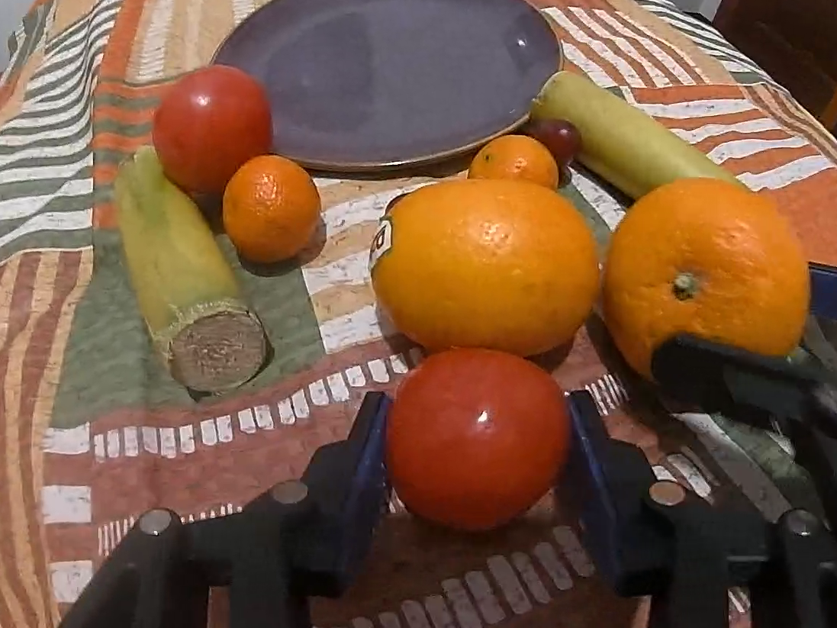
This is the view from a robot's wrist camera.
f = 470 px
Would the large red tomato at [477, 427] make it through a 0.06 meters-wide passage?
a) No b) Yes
b
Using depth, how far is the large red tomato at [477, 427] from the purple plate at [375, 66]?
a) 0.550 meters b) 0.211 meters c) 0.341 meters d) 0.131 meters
b
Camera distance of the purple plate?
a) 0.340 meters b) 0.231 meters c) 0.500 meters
b
